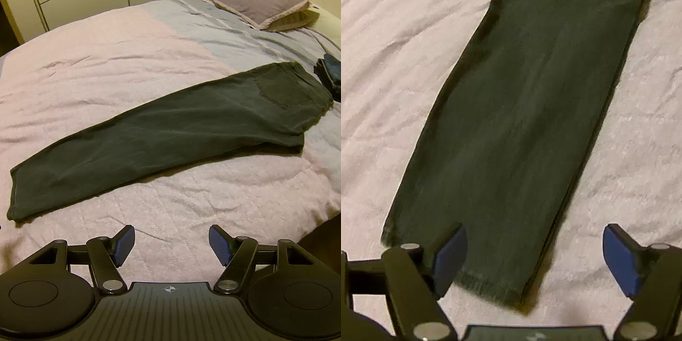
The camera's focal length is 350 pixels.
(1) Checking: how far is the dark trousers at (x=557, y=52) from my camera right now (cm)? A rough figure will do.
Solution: 33
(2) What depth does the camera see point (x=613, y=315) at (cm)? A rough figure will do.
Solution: 24
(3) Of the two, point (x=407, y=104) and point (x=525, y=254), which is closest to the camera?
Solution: point (x=525, y=254)
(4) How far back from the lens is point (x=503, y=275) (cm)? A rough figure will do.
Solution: 27
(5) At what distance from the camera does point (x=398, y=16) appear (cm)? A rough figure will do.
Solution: 43
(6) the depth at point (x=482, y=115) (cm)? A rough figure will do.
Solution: 33
